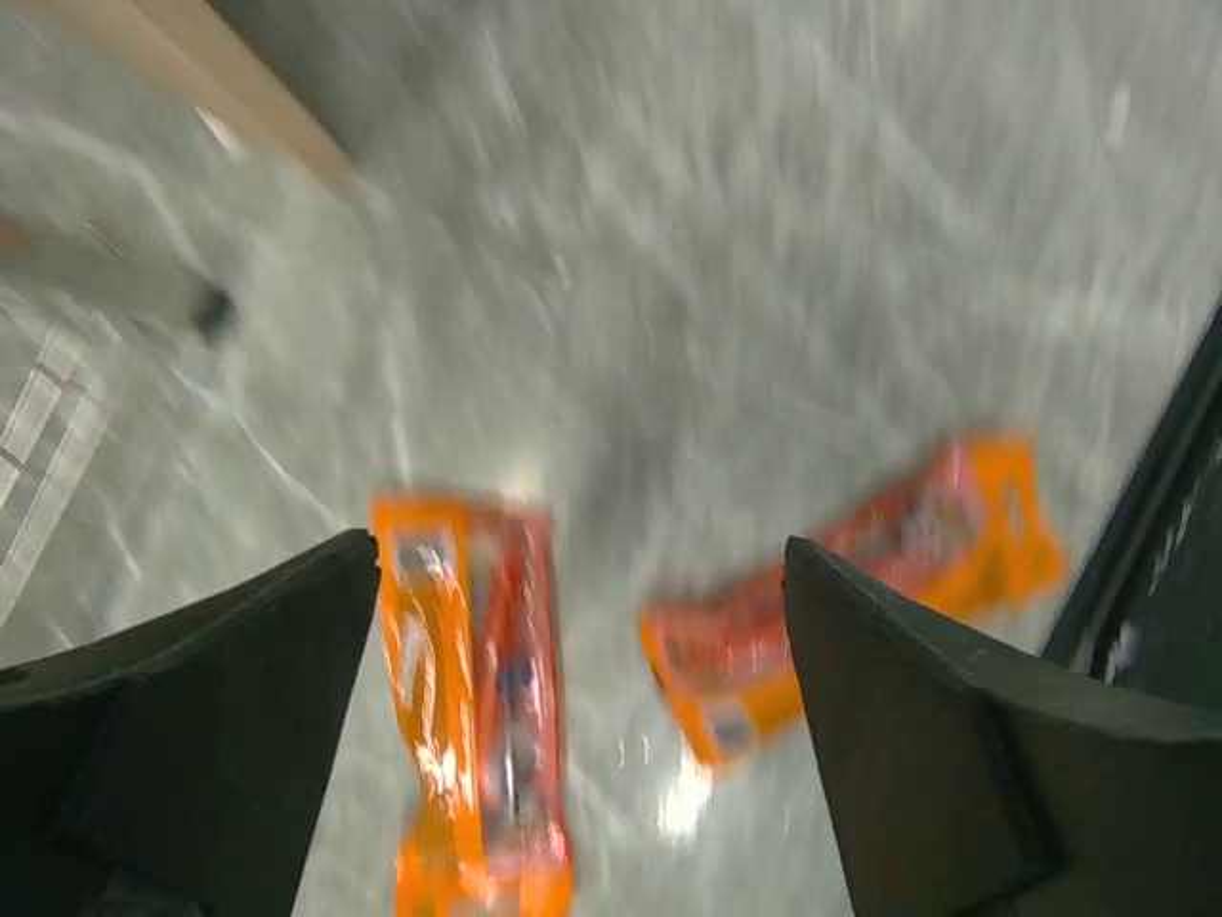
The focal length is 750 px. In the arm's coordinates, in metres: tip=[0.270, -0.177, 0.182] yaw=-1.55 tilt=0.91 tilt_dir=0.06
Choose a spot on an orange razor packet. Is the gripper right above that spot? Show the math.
Orange razor packet: at (468, 616)
Spot straight below the gripper: (616, 517)
Error right in the picture ≈ -0.058 m
Error up in the picture ≈ -0.039 m
Picture right, in the arm's axes = (cos(yaw), sin(yaw)) = (cos(-1.55), sin(-1.55)) = (0.021, -1.000)
Picture up, in the arm's axes = (-sin(yaw), cos(yaw)) = (1.000, 0.021)
Move = error right * picture right + error up * picture up = -0.058 * (0.021, -1.000) + (-0.039) * (1.000, 0.021) = (-0.040, 0.057) m
Goal = tip + move = (0.270, -0.177) + (-0.040, 0.057) = (0.230, -0.120) m
Distance to move = sqrt((-0.040)^2 + 0.057^2) = 0.070 m
Lined up (within 0.02 m)? 0.070 >= 0.02, so no
